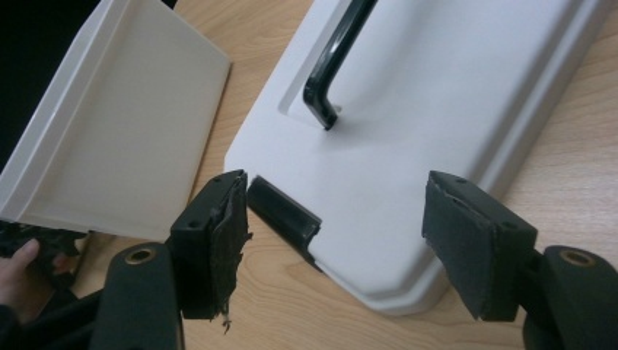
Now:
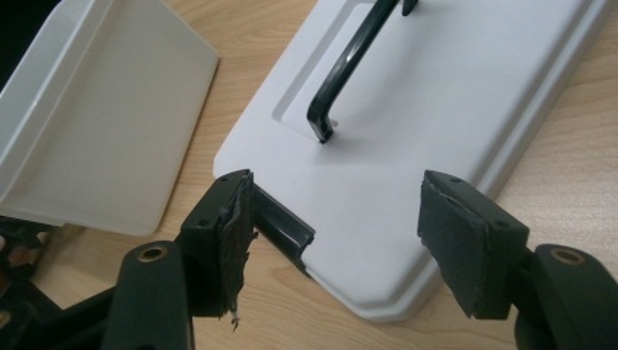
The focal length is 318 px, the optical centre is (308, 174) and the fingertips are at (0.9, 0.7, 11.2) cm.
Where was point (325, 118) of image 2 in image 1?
[325, 102]
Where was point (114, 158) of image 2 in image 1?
[131, 164]
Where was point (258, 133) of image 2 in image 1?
[266, 127]
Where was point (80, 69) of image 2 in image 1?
[95, 79]
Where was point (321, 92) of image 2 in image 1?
[315, 72]
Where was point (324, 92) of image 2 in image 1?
[318, 72]
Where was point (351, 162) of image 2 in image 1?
[356, 147]
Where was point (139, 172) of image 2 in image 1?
[156, 177]
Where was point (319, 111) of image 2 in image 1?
[315, 92]
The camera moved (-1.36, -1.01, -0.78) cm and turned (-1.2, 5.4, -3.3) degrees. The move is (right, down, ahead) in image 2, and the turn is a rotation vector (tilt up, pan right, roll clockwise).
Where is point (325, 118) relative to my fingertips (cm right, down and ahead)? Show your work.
Same point in image 1: (325, 102)
Lens distortion: small
Corrected for the turn = (325, 102) rotated by (1.2, -5.4, 3.3) degrees = (299, 95)
Disparity in x = 299 - 325 = -26 px
Pixels from centre = 299 - 308 = -9 px
Depth = (focal length × move right - pixels from centre × move ahead) / disparity = (318 × (-1.36) - (-9) × (-0.78)) / (-26) = (-432.48 - 7.02) / (-26) = -439.5 / (-26) = 16.9 cm
Right of the camera = (x - centre x) × depth / focal length = (325 - 308) × 16.9 / 318 = 0.9 cm
Down from the camera = (y - centre y) × depth / focal length = (118 - 174) × 16.9 / 318 = -3.0 cm
Offset = (right, down, depth) - fingertips = (0.9, -3.0, 16.9) - (0.9, 0.7, 11.2) = (0.0, -3.7, 5.7) cm
Is that point where the fingertips would close? no
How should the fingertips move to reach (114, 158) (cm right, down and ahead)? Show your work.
Same point in image 1: (131, 164)
Lens distortion: small
Corrected for the turn = (131, 164) rotated by (1.2, -5.4, 3.3) degrees = (90, 145)
Disparity in x = 90 - 114 = -24 px
Pixels from centre = 90 - 308 = -218 px
Depth = (focal length × move right - pixels from centre × move ahead) / disparity = (318 × (-1.36) - (-218) × (-0.78)) / (-24) = (-432.48 - 170.04) / (-24) = -602.52 / (-24) = 25.1 cm
Right of the camera ≈ -15.5 cm
Down from the camera ≈ -1.3 cm
Offset = (right, down, depth) - fingertips = (-15.5, -1.3, 25.1) - (0.9, 0.7, 11.2) = (-16.4, -2.0, 13.9) cm
Is that point where the fingertips would close? no
